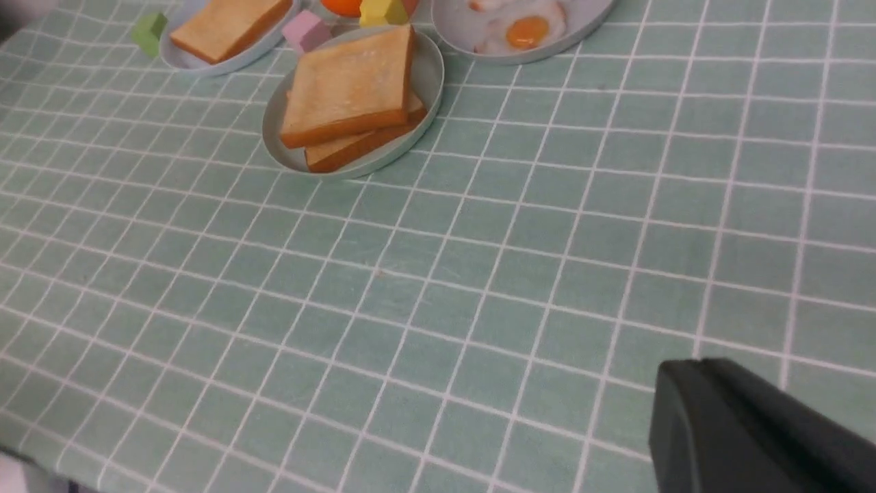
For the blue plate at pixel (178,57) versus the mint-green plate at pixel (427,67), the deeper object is the blue plate.
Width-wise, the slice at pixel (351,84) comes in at 4.5 in.
